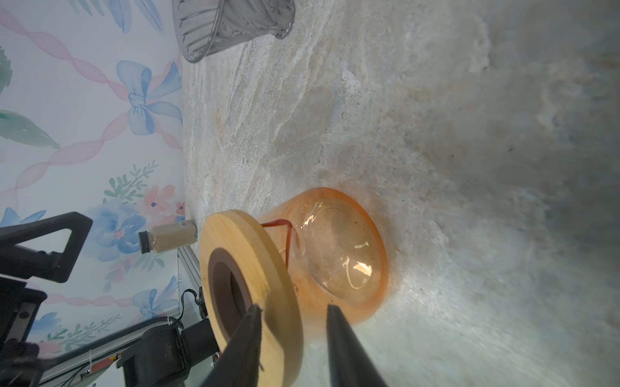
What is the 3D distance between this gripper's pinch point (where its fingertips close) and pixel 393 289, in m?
0.096

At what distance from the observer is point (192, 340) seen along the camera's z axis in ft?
1.275

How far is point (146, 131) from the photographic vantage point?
51.2 centimetres

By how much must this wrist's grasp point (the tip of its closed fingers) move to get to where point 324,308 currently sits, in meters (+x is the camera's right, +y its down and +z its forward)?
(0.029, 0.047, 0.102)

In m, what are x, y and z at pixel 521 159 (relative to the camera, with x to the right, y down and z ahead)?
(0.107, -0.015, 0.101)

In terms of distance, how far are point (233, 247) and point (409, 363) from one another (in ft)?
0.482

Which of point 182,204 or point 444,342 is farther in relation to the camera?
point 182,204

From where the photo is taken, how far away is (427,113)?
0.128m

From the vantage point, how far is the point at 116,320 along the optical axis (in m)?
0.609

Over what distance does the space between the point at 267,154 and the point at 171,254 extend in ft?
1.844

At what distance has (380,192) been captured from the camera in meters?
0.155

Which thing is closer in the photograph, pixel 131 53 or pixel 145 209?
pixel 131 53

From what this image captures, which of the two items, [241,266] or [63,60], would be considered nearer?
[241,266]

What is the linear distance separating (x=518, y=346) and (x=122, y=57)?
0.663 meters

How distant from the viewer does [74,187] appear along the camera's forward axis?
18.04 inches

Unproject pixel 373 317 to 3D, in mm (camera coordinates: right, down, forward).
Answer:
(62, 91, 170)

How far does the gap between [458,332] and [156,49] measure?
2.126 feet

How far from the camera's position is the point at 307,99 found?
0.198 metres

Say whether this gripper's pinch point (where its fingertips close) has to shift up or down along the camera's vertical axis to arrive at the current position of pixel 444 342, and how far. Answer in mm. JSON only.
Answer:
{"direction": "down", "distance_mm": 36}

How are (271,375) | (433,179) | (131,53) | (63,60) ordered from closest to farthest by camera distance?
(271,375), (433,179), (63,60), (131,53)

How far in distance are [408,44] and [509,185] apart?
92 mm

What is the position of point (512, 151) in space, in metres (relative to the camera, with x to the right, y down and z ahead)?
(0.104, -0.019, 0.103)

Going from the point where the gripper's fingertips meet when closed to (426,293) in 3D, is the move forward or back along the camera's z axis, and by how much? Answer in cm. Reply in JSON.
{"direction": "forward", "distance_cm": 4.5}

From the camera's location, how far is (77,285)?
52.1 centimetres

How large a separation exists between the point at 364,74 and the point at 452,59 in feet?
0.175

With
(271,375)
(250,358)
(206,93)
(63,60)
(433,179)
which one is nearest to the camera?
(250,358)

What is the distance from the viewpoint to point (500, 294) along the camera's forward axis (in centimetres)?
11.2
